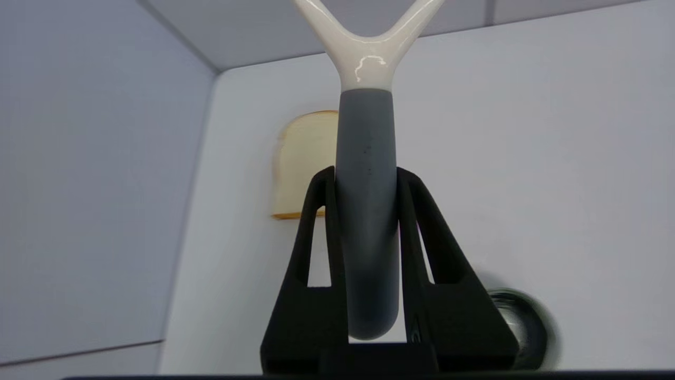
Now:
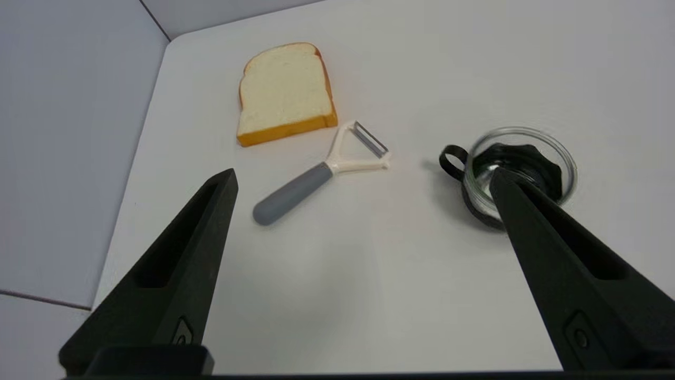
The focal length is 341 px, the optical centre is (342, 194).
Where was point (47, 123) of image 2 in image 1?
[120, 210]
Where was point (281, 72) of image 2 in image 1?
[314, 147]
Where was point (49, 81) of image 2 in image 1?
[119, 173]
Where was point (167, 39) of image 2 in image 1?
[214, 72]
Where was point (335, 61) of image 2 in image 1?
hidden
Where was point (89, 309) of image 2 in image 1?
[162, 341]
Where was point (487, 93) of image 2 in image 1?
[510, 203]
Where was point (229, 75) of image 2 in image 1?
[269, 130]
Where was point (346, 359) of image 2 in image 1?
out of view
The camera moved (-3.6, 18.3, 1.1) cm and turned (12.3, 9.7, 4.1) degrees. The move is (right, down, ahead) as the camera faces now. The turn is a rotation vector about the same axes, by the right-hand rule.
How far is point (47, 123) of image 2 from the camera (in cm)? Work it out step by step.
Same point in image 1: (120, 210)
Lens distortion: small
Without the rotation = (120, 210) rotated by (-12.3, -9.7, -4.1) degrees = (19, 315)
Disparity in y = 315 - 123 = 192 px
Pixels from centre = 315 - 194 = 121 px
Depth = (focal length * move down - pixels from centre * move ahead) / disparity = (341 * 18.3 - 121 * 1.1) / 192 = (6240.3 - 133.1) / 192 = 6107.2 / 192 = 31.8 cm
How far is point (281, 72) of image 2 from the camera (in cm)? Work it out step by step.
Same point in image 1: (314, 147)
Lens distortion: small
Without the rotation = (314, 147) rotated by (-12.3, -9.7, -4.1) degrees = (254, 225)
Disparity in y = 225 - 72 = 153 px
Pixels from centre = 225 - 194 = 31 px
Depth = (focal length * move down - pixels from centre * move ahead) / disparity = (341 * 18.3 - 31 * 1.1) / 153 = (6240.3 - 34.1) / 153 = 6206.2 / 153 = 40.6 cm
